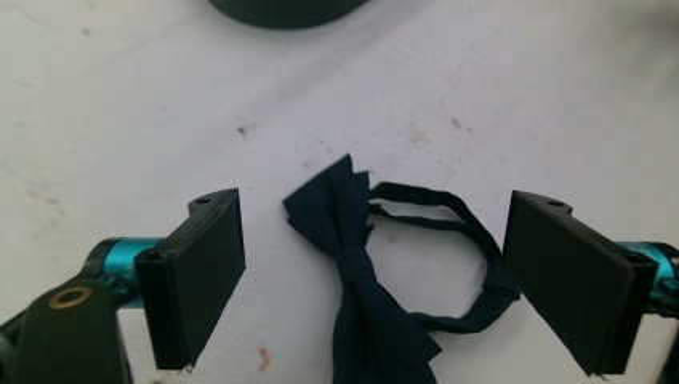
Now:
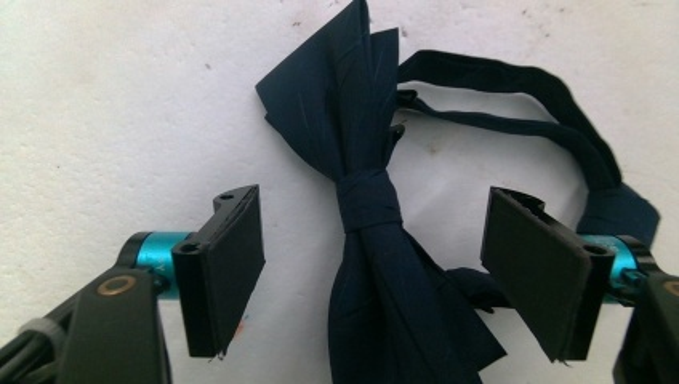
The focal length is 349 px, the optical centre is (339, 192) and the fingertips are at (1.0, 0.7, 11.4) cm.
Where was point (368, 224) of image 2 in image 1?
[356, 278]
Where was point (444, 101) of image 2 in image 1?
[397, 210]
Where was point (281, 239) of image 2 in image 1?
[296, 298]
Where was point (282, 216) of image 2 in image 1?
[299, 283]
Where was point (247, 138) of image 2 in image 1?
[274, 232]
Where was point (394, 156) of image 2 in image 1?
[369, 240]
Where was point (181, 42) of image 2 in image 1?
[233, 174]
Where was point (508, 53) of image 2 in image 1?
[432, 183]
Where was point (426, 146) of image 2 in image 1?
[389, 238]
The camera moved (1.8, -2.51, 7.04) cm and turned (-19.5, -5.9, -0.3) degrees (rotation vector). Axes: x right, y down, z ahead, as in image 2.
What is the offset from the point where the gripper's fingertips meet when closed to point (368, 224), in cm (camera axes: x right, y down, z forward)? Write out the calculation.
Same point in image 1: (356, 278)
Lens distortion: small
Corrected for the turn = (356, 278) rotated by (19.5, 5.9, 0.3) degrees = (392, 158)
Disparity in y = 158 − 224 = -66 px
Pixels from centre = 158 − 192 = -34 px
Depth = (focal length × move down − pixels from centre × move ahead) / disparity = (349 × (-2.51) − (-34) × 7.04) / (-66) = (-875.99 − (-239.36)) / (-66) = -636.63 / (-66) = 9.6 cm
Right of the camera = (x − centre x) × depth / focal length = (368 − 339) × 9.6 / 349 = 0.8 cm
Down from the camera = (y − centre y) × depth / focal length = (224 − 192) × 9.6 / 349 = 0.9 cm
From the fingertips = (right, down, depth) − fingertips = (0.8, 0.9, 9.6) − (1.0, 0.7, 11.4) = (-0.2, 0.2, -1.8) cm
Between the fingers? yes
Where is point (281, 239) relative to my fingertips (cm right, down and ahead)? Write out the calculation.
Same point in image 1: (296, 298)
Lens distortion: small
Corrected for the turn = (296, 298) rotated by (19.5, 5.9, 0.3) degrees = (333, 176)
Disparity in y = 176 − 239 = -63 px
Pixels from centre = 176 − 192 = -16 px
Depth = (focal length × move down − pixels from centre × move ahead) / disparity = (349 × (-2.51) − (-16) × 7.04) / (-63) = (-875.99 − (-112.64)) / (-63) = -763.35 / (-63) = 12.1 cm
Right of the camera = (x − centre x) × depth / focal length = (281 − 339) × 12.1 / 349 = -2.0 cm
Down from the camera = (y − centre y) × depth / focal length = (239 − 192) × 12.1 / 349 = 1.6 cm
From the fingertips = (right, down, depth) − fingertips = (-2.0, 1.6, 12.1) − (1.0, 0.7, 11.4) = (-3.0, 0.9, 0.7) cm
Between the fingers? maybe
